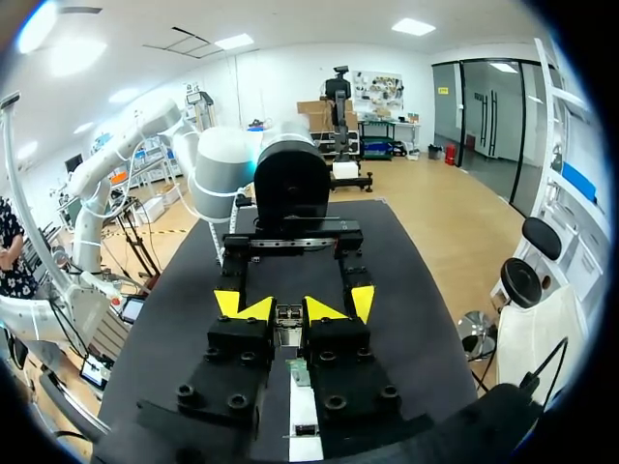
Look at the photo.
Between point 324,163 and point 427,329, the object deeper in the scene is point 427,329.
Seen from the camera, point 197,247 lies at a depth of 55.7 centimeters.
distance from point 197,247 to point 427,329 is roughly 61.2 centimeters
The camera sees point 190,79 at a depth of 273.1 centimeters.
